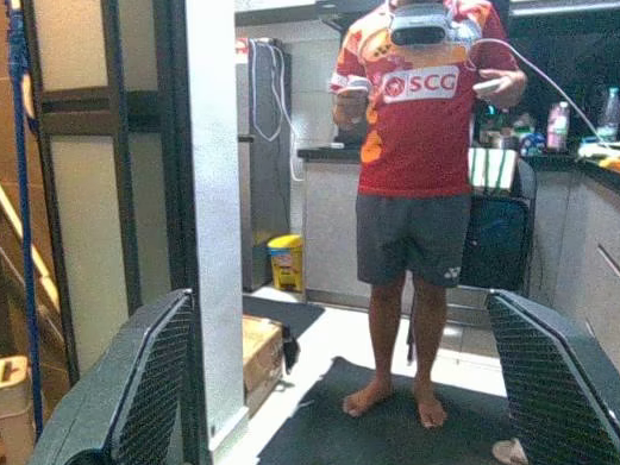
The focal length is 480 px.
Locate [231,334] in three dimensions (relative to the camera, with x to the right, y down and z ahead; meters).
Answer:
(-0.203, 0.264, 1.235)

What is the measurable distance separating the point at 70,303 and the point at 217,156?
0.482 metres

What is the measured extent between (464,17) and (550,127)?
98.0 centimetres

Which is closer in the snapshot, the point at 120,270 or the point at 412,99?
the point at 120,270

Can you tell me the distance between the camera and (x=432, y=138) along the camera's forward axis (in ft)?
4.236

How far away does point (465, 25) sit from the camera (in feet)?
4.062

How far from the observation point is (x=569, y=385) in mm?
80

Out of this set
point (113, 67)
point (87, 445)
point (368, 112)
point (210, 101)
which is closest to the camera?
point (87, 445)

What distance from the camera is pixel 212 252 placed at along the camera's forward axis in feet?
3.706

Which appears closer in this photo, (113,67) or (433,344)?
(113,67)

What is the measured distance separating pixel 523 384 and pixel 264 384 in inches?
57.44

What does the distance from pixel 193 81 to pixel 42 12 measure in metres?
0.331

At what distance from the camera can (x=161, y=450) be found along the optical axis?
9.1 cm

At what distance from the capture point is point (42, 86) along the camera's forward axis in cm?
100.3

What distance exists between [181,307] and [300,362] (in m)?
1.678

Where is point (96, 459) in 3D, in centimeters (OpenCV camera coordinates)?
(-2.9, 3.1, 6.4)

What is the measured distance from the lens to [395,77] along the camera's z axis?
4.220ft

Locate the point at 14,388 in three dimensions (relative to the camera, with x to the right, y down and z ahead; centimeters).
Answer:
(-70.5, 37.2, 111.5)

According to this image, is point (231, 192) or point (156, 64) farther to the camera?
point (231, 192)

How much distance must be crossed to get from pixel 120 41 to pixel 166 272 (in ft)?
1.553

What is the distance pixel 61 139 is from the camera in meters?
1.008

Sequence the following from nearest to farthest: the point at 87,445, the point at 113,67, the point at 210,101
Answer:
the point at 87,445, the point at 113,67, the point at 210,101

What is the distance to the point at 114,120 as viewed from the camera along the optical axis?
34.56 inches
